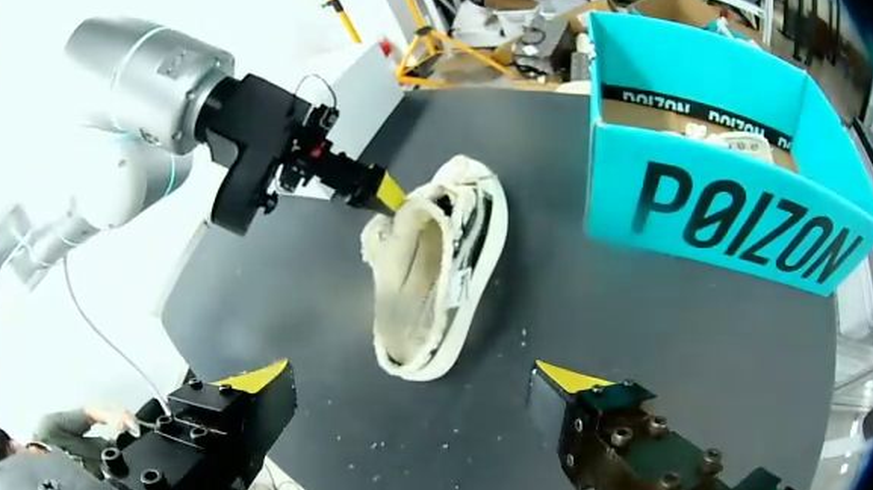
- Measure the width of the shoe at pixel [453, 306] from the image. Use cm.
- 13.5 cm
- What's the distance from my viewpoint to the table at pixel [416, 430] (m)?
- 0.283 m
